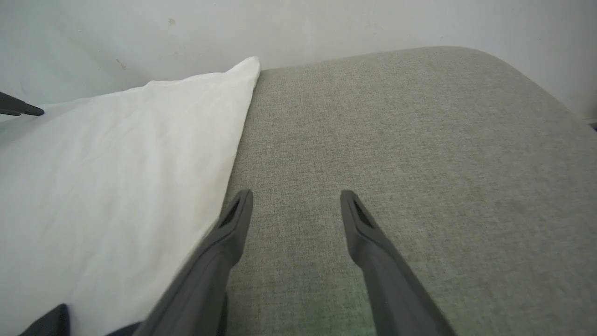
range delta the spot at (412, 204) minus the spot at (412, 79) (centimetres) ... -10
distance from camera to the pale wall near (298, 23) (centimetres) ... 37
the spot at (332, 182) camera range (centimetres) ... 15
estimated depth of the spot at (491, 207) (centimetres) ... 13
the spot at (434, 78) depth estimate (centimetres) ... 23
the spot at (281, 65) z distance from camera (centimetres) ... 42
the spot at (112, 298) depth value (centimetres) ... 12
